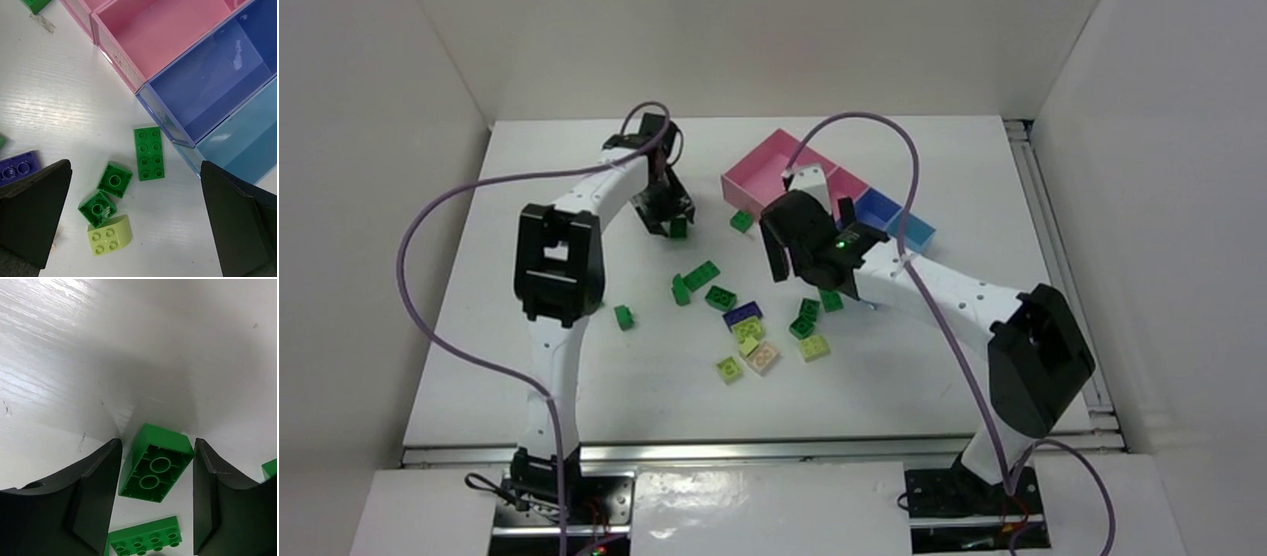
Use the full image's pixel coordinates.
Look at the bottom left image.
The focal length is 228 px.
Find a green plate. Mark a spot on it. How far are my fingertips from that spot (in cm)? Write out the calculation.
Where the fingertips would meet: pixel (149, 445), depth ≈ 14.9 cm
Green plate: pixel (147, 538), depth ≈ 20.3 cm
Ahead = object depth - fingertip depth = 20.3 - 14.9 = 5.4 cm
Right of the fingertips ≈ -0.4 cm
Down from the fingertips ≈ 9.1 cm
Straight-line distance = sqrt(ahead^2 + right^2 + down^2) = sqrt(5.4^2 + (-0.4)^2 + 9.1^2) = 10.6 cm
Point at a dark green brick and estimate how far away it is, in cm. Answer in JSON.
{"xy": [158, 464], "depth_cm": 14.0}
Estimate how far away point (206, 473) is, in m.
0.091
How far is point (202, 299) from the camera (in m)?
0.110
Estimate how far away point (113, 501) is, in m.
0.125
